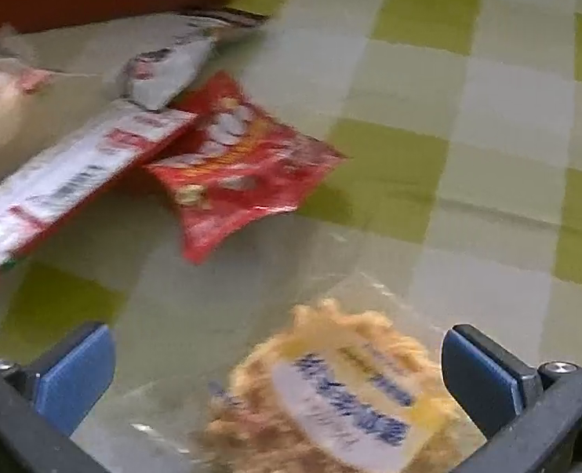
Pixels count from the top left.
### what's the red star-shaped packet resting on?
It's lying on the green and white checked cloth.

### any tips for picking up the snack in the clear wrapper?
Grip it gently by the sides with light force, since it looks crumbly and could break.

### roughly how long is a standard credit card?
about 8.5 cm

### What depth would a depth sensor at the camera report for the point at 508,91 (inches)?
10.6 inches.

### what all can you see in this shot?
A clear-wrapped snack with a printed label, a red packet, a few other wrapped items at the upper left, a checked cloth and two blue-padded gripper fingers.

